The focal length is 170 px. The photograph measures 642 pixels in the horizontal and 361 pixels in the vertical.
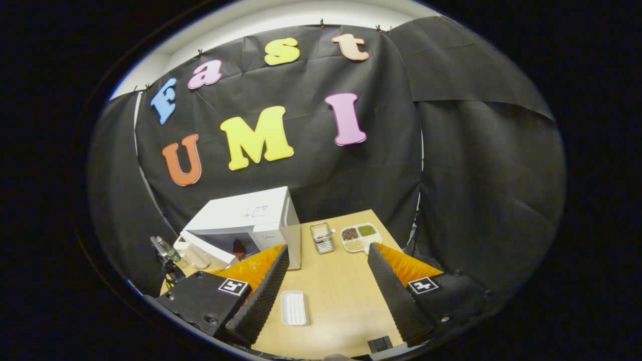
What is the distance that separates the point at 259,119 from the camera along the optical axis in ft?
2.407

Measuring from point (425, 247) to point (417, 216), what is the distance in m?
0.317

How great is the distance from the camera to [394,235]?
3.519 ft

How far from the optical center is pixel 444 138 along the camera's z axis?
0.636 metres

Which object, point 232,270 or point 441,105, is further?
point 441,105

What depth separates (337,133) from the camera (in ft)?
2.601

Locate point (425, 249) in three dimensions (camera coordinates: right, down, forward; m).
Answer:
(0.814, 0.601, 1.004)

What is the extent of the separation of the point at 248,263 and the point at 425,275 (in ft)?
0.421

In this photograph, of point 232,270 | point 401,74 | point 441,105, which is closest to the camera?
point 232,270

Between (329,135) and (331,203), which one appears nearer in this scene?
(329,135)

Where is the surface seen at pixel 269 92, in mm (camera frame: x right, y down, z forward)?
(-292, -555, 693)

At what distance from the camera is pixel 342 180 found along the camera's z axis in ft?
2.894

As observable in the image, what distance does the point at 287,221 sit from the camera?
0.518m

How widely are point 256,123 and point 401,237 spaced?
1.328 m

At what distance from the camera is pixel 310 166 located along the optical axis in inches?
33.20

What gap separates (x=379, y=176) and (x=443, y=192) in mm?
410

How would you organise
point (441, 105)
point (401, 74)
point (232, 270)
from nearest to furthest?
point (232, 270)
point (441, 105)
point (401, 74)

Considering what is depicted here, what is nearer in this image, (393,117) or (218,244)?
(218,244)

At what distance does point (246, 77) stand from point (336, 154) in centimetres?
73.6

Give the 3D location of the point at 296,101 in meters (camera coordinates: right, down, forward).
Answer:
(-0.148, -0.490, 0.731)

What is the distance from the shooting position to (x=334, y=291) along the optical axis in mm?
403

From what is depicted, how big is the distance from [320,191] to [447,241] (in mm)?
912

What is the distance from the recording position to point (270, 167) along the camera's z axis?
82.5cm
